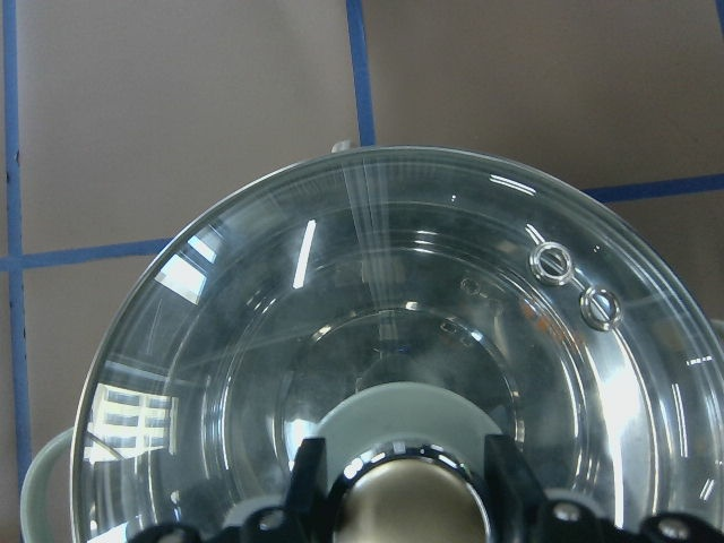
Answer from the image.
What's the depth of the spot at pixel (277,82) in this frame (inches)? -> 13.8 inches
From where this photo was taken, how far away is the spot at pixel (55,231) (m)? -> 0.349 meters
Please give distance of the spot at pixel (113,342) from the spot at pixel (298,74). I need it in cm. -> 22.1 centimeters
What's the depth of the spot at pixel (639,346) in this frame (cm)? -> 21.3 centimeters
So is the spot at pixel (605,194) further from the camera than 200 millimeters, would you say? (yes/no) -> yes
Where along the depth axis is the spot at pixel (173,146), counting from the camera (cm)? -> 35.0 centimeters
